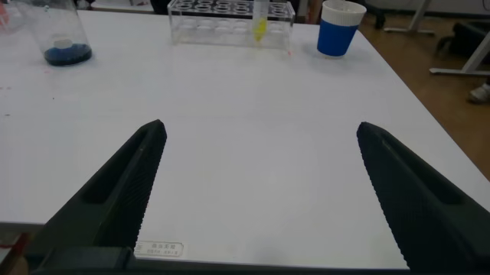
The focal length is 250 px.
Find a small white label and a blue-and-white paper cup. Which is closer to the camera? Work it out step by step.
Small white label: at (161, 249), depth ~ 20.7 cm
Blue-and-white paper cup: at (342, 12), depth ~ 42.6 cm
Comparison: 20.7 < 42.6
Answer: small white label
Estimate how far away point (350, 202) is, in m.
0.252
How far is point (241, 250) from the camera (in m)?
0.210
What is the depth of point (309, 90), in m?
0.405
